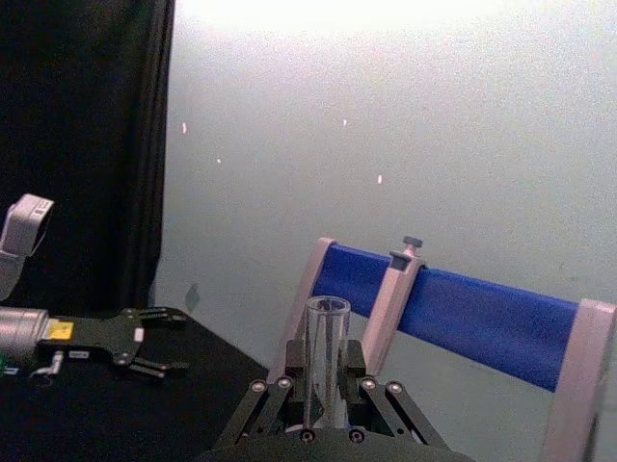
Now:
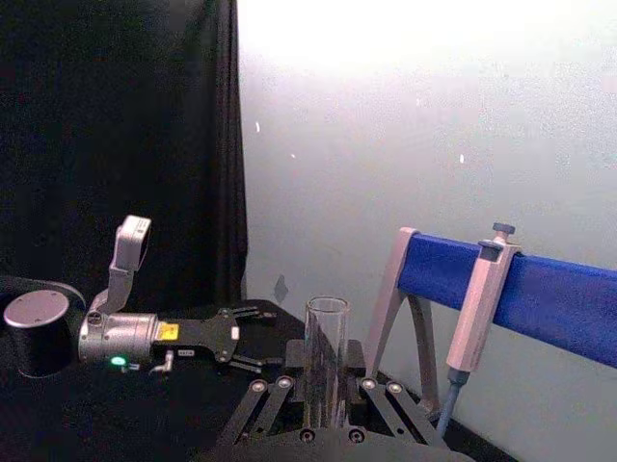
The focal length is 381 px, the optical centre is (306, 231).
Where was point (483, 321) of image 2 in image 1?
[389, 328]
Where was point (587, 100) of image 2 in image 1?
[486, 138]
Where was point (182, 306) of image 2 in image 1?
[78, 307]
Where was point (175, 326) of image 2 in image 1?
[69, 325]
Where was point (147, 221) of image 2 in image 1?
[49, 203]
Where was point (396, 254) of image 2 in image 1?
[313, 262]
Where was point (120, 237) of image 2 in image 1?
[12, 215]
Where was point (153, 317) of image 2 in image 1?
[43, 313]
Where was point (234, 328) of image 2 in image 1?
[139, 330]
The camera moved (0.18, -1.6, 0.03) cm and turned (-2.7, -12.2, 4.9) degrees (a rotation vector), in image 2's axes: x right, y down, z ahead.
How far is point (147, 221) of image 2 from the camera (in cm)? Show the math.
In image 1: (49, 203)
Lens distortion: small
Without the rotation = (49, 203) rotated by (2.7, 12.2, -4.9) degrees = (151, 205)
Parallax in y = 205 - 221 = -16 px
Pixels from centre = 205 - 231 = -26 px
Depth = (focal length * move down - pixels from centre * move ahead) / parallax = (381 * (-1.6) - (-26) * 0.03) / (-16) = (-609.6 - (-0.78)) / (-16) = -608.82 / (-16) = 38.1 cm
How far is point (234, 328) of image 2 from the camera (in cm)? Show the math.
In image 1: (139, 330)
Lens distortion: small
Without the rotation = (139, 330) rotated by (2.7, 12.2, -4.9) degrees = (237, 315)
Parallax in y = 315 - 328 = -13 px
Pixels from centre = 315 - 231 = 84 px
Depth = (focal length * move down - pixels from centre * move ahead) / parallax = (381 * (-1.6) - 84 * 0.03) / (-13) = (-609.6 - 2.52) / (-13) = -612.12 / (-13) = 47.1 cm
